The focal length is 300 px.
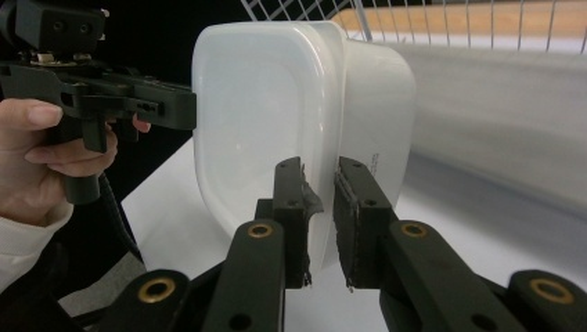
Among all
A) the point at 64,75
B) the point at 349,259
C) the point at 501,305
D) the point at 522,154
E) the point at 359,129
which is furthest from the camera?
the point at 522,154

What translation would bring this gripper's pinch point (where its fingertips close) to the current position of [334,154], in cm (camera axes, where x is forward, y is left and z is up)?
(-0.6, -0.6, 1.1)

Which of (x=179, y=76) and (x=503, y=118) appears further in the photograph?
(x=179, y=76)

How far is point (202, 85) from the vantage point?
197 millimetres

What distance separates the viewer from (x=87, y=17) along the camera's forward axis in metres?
0.220

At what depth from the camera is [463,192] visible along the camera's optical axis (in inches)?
10.50

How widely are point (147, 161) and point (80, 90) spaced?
103.2 centimetres

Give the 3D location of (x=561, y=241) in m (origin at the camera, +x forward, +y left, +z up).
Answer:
(0.213, -0.191, -0.054)

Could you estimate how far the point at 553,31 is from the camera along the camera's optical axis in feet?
1.004

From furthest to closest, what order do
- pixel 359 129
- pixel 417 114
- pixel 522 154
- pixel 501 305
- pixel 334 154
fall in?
pixel 417 114, pixel 522 154, pixel 359 129, pixel 334 154, pixel 501 305

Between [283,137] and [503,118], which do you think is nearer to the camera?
[283,137]

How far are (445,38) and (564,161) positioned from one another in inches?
8.77

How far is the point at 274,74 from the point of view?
0.435ft

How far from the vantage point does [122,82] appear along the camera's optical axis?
21.4cm

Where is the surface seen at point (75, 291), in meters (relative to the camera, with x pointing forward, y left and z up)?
(1.306, 0.951, -0.550)

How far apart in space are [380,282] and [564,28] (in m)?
0.377

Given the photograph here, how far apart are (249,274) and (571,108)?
1.055ft

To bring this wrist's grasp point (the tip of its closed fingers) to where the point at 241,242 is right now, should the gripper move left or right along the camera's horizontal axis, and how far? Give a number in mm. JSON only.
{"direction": "left", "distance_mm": 20}

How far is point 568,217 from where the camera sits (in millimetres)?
219

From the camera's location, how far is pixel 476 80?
318mm

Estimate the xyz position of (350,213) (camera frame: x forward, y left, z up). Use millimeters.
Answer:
(80, -15, -13)

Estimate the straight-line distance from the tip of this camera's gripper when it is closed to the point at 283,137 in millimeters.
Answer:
35

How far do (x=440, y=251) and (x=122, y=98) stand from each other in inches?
7.87

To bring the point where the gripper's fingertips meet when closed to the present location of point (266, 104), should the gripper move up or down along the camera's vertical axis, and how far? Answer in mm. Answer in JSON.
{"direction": "up", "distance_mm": 37}

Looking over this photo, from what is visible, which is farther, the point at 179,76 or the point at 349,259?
the point at 179,76

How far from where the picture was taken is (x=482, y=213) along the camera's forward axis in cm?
24.8

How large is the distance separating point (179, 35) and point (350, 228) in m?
1.093
